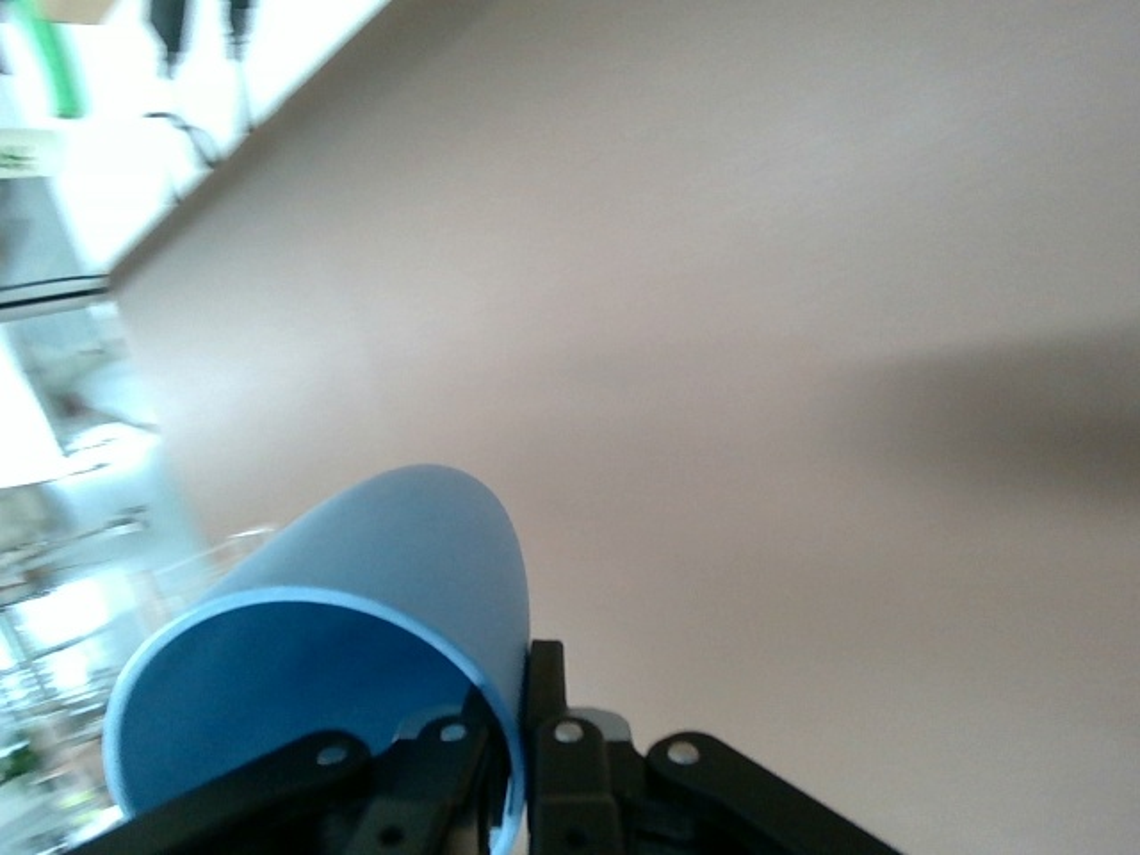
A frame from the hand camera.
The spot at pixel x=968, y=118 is 0.0 in above the work surface.
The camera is 14.4 in above the work surface.
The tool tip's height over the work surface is 11.0 in.
